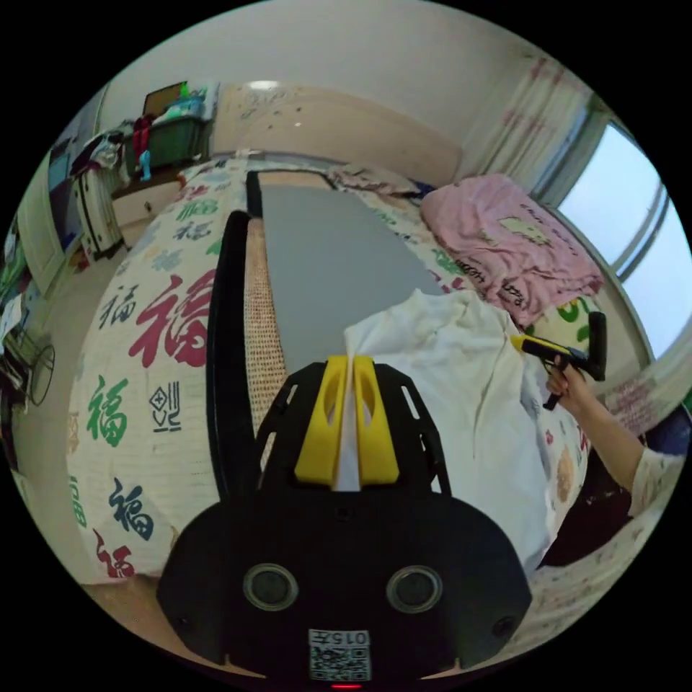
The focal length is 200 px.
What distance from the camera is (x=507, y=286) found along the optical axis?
0.765 meters

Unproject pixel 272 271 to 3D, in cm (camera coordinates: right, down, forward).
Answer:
(-19.0, -20.8, 46.8)

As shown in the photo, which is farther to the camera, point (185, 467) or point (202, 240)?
point (202, 240)

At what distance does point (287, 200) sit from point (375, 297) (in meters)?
0.674

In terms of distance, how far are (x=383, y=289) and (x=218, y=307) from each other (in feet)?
1.396

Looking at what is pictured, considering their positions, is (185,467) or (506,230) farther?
(506,230)

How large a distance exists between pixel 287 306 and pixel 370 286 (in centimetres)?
24.7

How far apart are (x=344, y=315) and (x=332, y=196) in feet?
2.915

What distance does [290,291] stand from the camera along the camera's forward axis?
0.449 metres

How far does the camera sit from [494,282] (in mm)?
748

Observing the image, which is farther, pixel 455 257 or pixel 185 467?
pixel 455 257

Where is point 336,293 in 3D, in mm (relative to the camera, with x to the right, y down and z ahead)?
(-28, -149, 489)

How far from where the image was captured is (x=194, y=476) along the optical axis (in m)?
0.215

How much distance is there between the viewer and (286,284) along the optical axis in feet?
1.505

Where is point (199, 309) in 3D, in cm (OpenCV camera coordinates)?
(-30.6, -9.1, 34.8)

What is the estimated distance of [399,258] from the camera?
0.697m

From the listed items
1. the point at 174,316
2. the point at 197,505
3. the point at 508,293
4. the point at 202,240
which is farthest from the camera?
the point at 508,293

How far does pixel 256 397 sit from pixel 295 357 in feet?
0.333

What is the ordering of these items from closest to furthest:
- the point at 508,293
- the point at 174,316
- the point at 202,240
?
the point at 174,316 < the point at 202,240 < the point at 508,293

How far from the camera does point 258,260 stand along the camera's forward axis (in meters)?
0.481

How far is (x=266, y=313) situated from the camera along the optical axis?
401 mm

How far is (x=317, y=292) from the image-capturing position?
1.553ft

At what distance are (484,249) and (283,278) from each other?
963 millimetres
